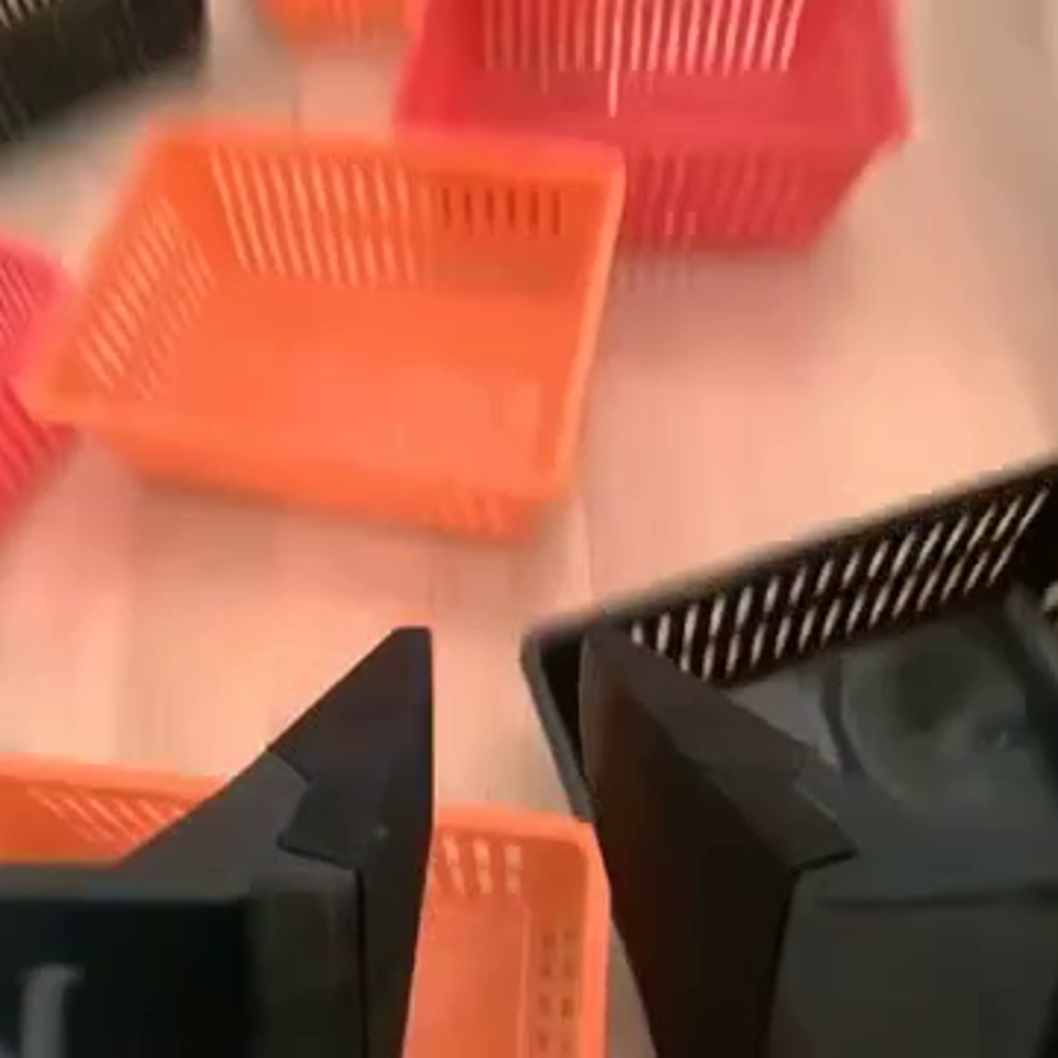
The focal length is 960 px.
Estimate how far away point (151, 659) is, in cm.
27.0
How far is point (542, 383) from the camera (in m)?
0.29
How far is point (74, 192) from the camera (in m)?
0.35
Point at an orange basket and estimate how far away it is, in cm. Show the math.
Location: (327, 336)
Edge pixels: (286, 497), (350, 138)
Span in pixels = sqrt((350 - 286)^2 + (497 - 138)^2) = 365 px
Actual span: about 11.1 cm
Distance from the camera = focal length * actual span / span in pixels = 960 * 11.1 / 365 = 29.2 cm
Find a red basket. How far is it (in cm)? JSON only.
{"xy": [739, 89], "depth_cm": 34.5}
